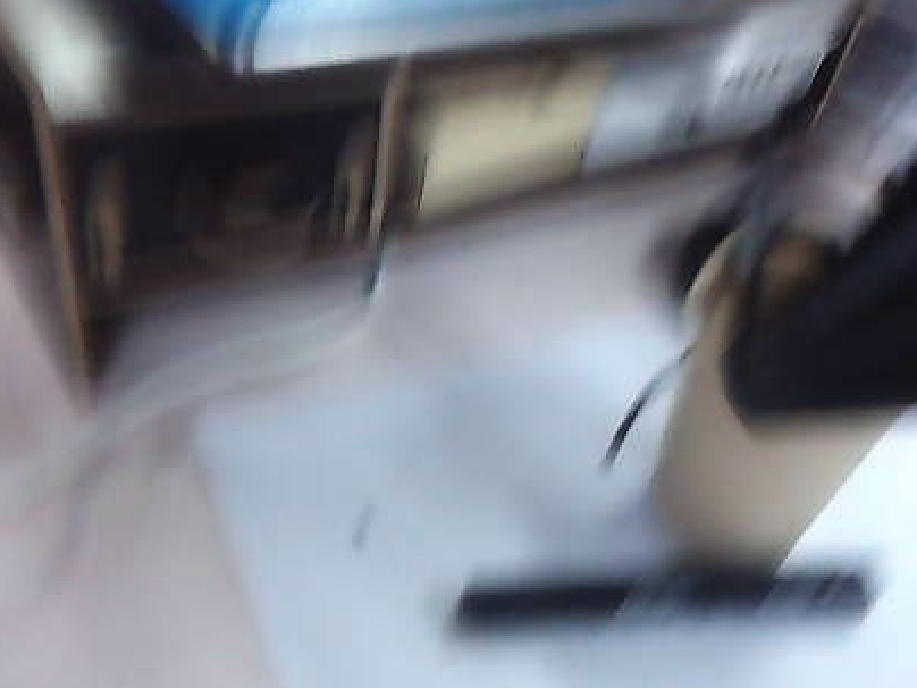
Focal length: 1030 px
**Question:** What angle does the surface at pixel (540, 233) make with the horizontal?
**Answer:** 0 degrees.

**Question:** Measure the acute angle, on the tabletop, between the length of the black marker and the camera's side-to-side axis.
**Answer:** 6 degrees.

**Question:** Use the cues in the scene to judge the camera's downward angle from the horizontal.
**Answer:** 43 degrees.

